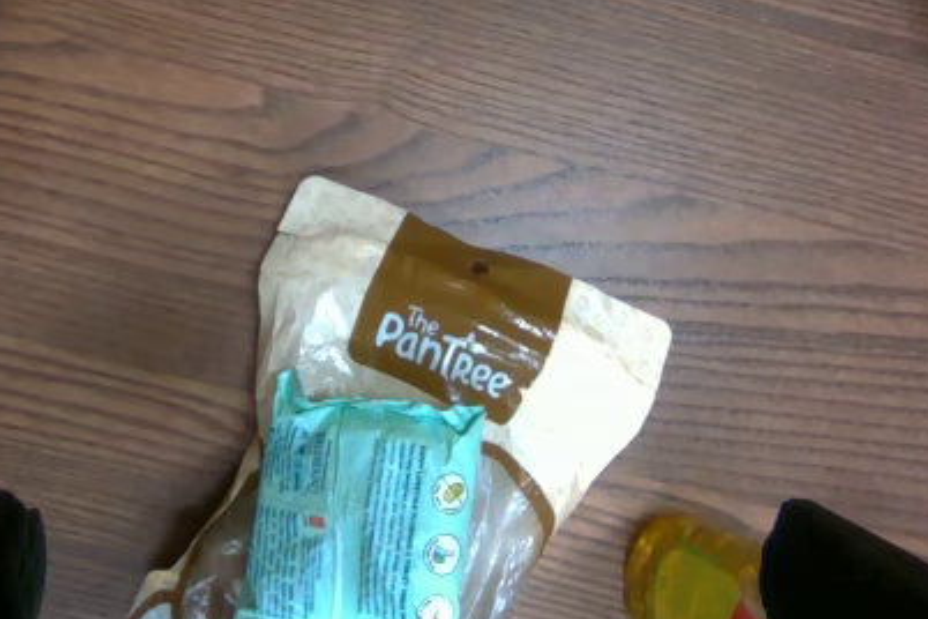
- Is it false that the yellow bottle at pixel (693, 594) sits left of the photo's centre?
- Yes
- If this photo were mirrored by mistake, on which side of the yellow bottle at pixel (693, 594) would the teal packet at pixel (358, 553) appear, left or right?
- Right
